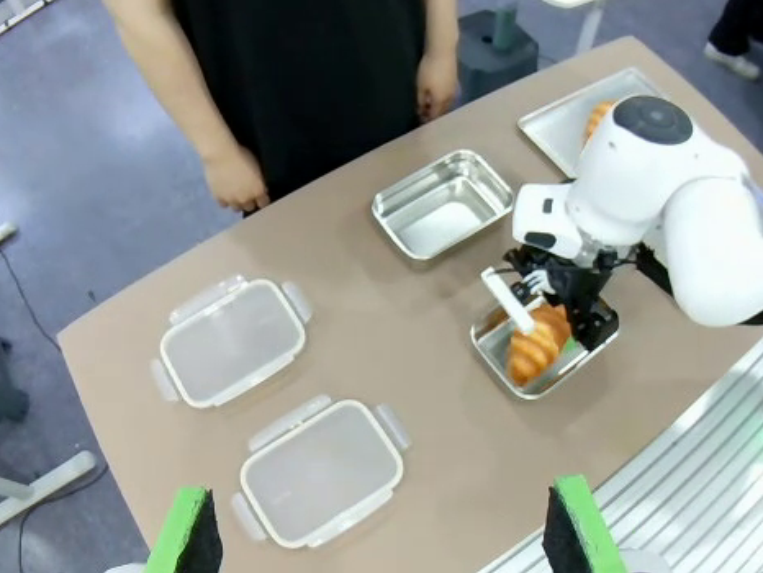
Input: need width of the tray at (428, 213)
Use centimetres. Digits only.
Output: 12.1
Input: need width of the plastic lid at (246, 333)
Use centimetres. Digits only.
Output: 19.1
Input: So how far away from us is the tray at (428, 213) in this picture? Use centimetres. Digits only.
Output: 87.3
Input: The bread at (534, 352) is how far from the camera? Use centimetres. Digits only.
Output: 72.6
